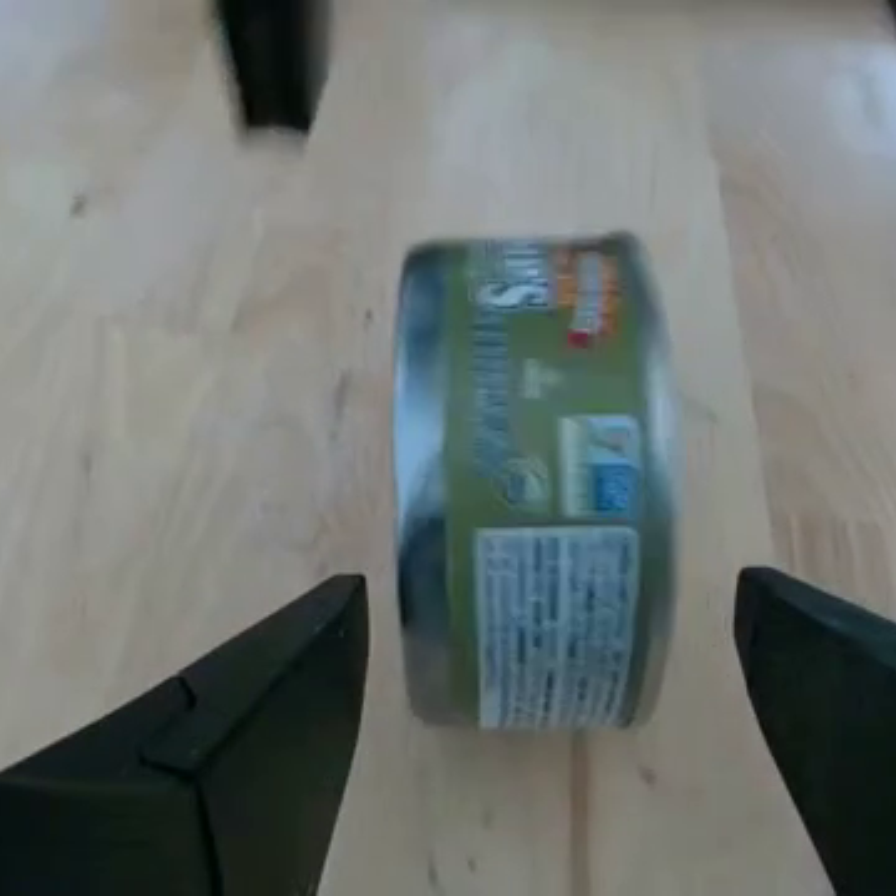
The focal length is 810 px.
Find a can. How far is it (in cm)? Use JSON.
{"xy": [536, 414], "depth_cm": 11.0}
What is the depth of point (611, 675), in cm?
11.5
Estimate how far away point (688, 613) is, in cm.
17.6
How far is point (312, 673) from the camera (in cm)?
8.1
